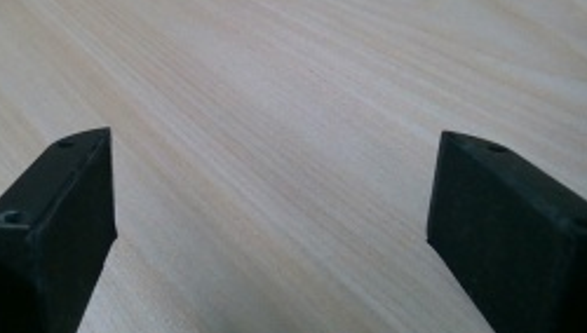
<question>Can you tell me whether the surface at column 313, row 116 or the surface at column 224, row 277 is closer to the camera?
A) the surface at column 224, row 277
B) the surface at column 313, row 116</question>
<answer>A</answer>
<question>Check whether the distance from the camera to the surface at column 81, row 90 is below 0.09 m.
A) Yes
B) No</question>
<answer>B</answer>
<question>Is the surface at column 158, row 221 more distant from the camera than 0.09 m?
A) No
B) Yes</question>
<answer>B</answer>
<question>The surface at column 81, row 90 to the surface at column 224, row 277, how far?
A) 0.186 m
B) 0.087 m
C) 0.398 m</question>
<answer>B</answer>
